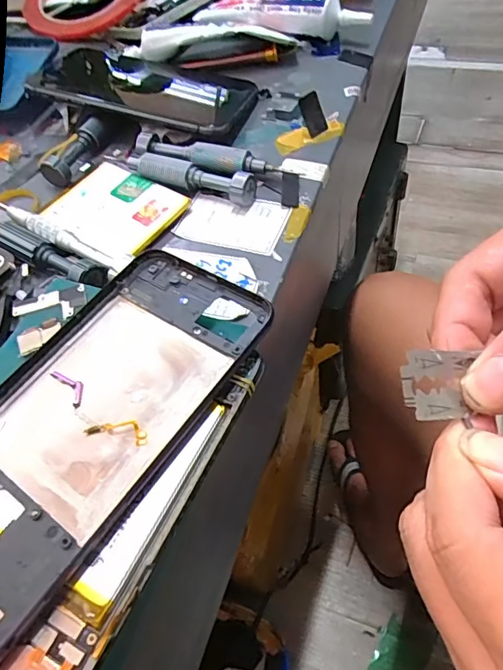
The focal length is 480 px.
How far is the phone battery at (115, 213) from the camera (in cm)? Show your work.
Edges: (40, 213), (189, 199)
True span across the view ≈ 8.6 cm
Span in pixels = √((189 - 40)² + (213 - 199)²) = 150 px
Distance = focal length · true span / span in pixels = 480 · 8.6 / 150 = 27.5 cm
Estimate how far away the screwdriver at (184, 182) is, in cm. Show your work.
Edges: (126, 164), (256, 191)
True span across the view ≈ 7.9 cm
Span in pixels = √((256 - 126)² + (191 - 164)²) = 133 px
Distance = focal length · true span / span in pixels = 480 · 7.9 / 133 = 28.5 cm
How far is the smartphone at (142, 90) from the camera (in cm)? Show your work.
Edges: (47, 65), (250, 116)
True span across the view ≈ 14.6 cm
Span in pixels = √((250 - 47)² + (116 - 65)²) = 209 px
Distance = focal length · true span / span in pixels = 480 · 14.6 / 209 = 33.5 cm
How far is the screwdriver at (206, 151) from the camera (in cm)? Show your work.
Edges: (135, 146), (298, 173)
True span across the view ≈ 9.9 cm
Span in pixels = √((298 - 135)² + (173 - 146)²) = 165 px
Distance = focal length · true span / span in pixels = 480 · 9.9 / 165 = 28.8 cm
